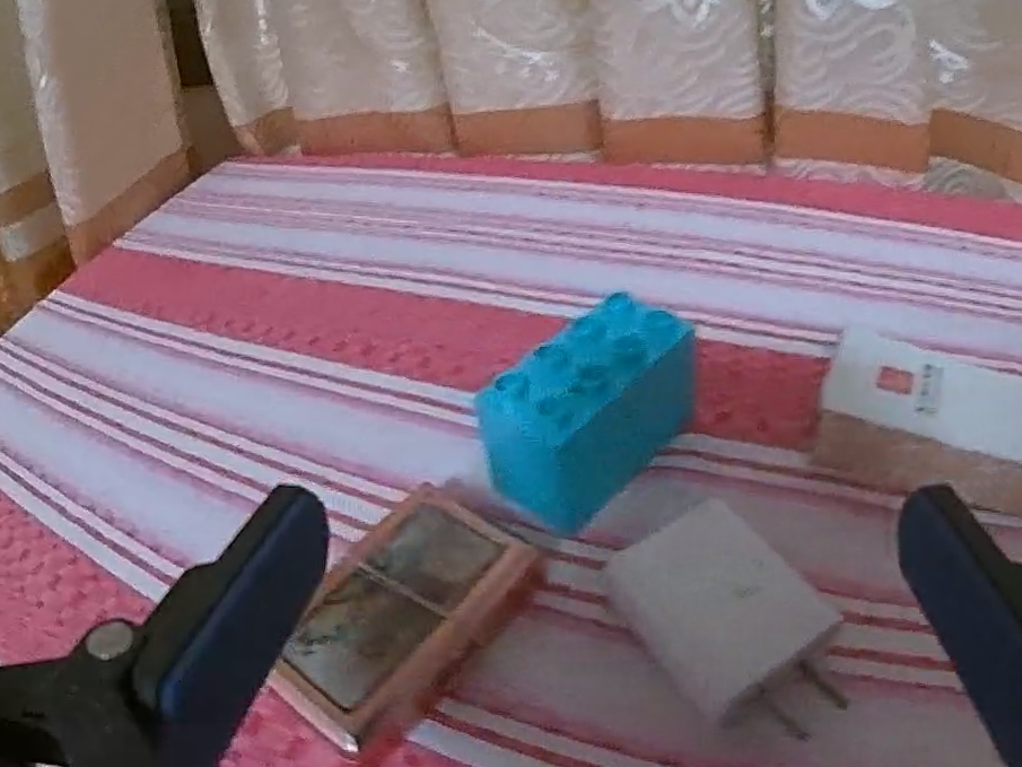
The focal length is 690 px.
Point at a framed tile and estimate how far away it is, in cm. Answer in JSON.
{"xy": [405, 596], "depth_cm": 15.2}
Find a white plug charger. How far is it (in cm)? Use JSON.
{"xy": [722, 608], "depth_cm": 14.4}
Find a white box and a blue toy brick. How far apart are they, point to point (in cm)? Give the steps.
White box: at (942, 416), depth ≈ 18.1 cm
Blue toy brick: at (592, 421), depth ≈ 17.7 cm
Offset in the image plane ≈ 10.1 cm
Depth offset = 18.1 - 17.7 = 0.4 cm
Total distance = √(offset in the image plane² + depth offset²) = √(10.1² + 0.4²) = 10.1 cm
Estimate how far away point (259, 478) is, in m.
0.21
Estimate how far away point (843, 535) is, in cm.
18.1
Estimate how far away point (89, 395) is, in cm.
24.0
